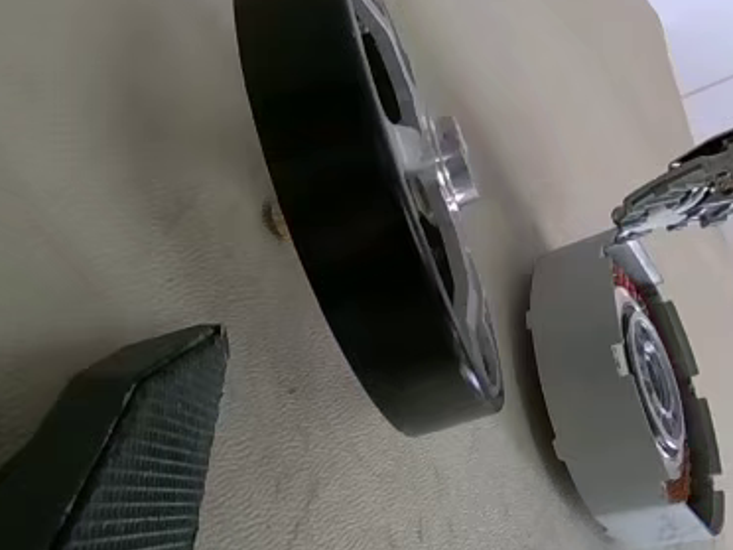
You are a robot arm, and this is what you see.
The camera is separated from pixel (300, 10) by 10.1 centimetres.
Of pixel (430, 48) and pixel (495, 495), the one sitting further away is pixel (430, 48).
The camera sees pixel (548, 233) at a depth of 28.1 centimetres.
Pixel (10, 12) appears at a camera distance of 10.5 centimetres.
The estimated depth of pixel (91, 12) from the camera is 11.7 centimetres.
